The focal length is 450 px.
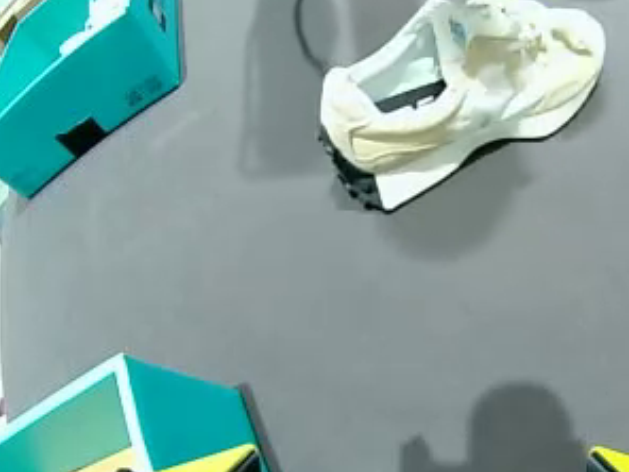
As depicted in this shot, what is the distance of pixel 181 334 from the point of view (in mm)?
393

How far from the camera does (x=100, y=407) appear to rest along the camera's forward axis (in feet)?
0.866

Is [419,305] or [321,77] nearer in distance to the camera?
[419,305]

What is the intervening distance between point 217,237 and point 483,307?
25.0 cm

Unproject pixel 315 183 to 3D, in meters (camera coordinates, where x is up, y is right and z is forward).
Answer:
(0.047, 0.000, 0.412)

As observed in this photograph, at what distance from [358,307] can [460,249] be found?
0.302 feet

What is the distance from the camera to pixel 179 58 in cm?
59.3

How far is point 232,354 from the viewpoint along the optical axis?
1.205 ft

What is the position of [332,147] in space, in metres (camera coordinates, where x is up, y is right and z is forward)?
(0.076, 0.013, 0.386)

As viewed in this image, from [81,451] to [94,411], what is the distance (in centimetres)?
9.9

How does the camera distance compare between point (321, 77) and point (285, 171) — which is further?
point (321, 77)

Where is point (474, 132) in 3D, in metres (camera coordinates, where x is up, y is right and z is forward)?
(0.087, 0.127, 0.347)

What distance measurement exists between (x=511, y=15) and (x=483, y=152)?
0.126 meters

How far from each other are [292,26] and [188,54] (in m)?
0.160

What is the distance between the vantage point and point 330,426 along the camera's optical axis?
1.030 feet

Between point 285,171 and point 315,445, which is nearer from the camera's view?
point 315,445

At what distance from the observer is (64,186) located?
0.569 metres

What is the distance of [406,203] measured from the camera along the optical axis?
372mm

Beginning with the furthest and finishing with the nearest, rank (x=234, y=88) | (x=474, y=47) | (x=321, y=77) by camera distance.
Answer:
(x=234, y=88) → (x=321, y=77) → (x=474, y=47)

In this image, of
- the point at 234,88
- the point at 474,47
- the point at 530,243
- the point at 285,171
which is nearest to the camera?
the point at 474,47

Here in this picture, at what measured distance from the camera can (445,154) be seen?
359 millimetres

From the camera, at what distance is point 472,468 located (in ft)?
0.873

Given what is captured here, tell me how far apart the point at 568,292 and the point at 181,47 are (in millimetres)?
599
